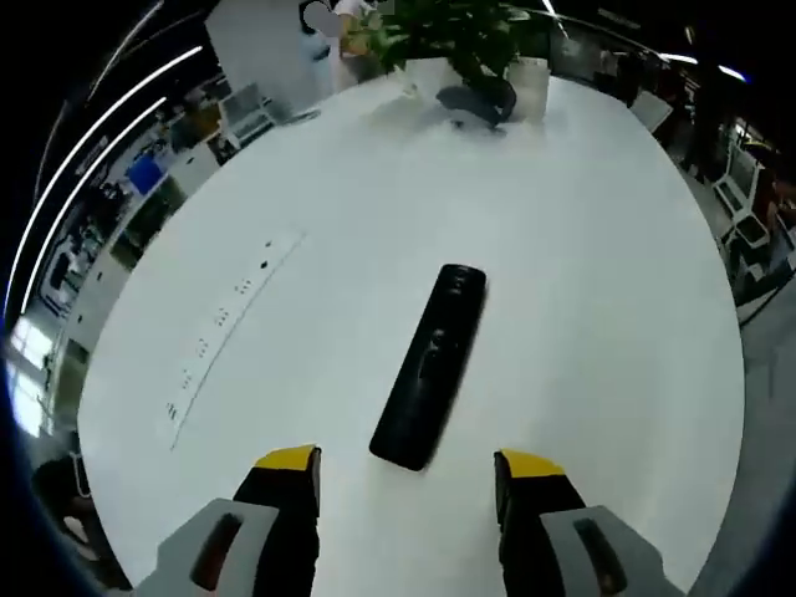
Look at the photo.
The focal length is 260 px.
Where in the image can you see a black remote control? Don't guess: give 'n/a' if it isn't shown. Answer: (430,367)
